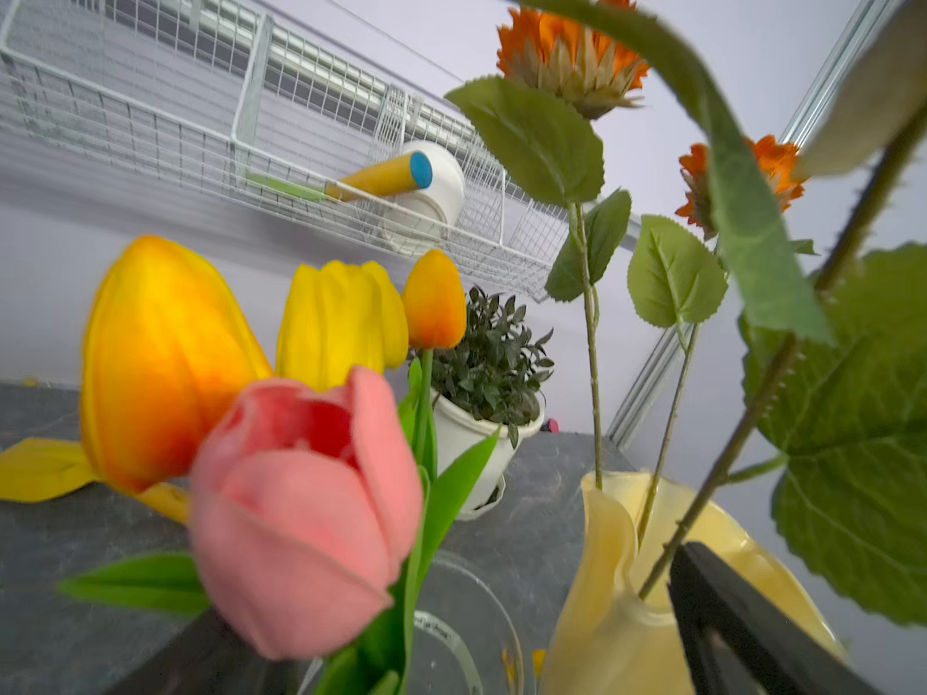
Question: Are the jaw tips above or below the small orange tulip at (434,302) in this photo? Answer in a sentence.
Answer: In the photo, the jaw tips are below the small orange tulip at (434,302).

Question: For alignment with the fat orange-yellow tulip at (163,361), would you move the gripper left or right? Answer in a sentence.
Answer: Relative to the gripper, the fat orange-yellow tulip at (163,361) is on the left.

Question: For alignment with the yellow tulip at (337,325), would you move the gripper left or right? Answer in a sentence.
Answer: Relative to the gripper, the yellow tulip at (337,325) is on the left.

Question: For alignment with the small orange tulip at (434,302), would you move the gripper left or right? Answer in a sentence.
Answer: Relative to the gripper, the small orange tulip at (434,302) is on the left.

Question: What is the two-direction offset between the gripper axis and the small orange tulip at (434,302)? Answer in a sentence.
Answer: The in-plane displacement from the gripper axis to the small orange tulip at (434,302) amounts to 22 millimeters left and 23 millimeters up.

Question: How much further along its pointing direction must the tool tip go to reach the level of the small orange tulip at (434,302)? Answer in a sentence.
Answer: In the pointing direction, the distance still to close between the jaws and the small orange tulip at (434,302) is 106 millimeters.

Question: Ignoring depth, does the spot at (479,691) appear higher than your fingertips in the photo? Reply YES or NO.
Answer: NO.

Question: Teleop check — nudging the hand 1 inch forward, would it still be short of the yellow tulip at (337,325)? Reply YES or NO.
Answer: YES

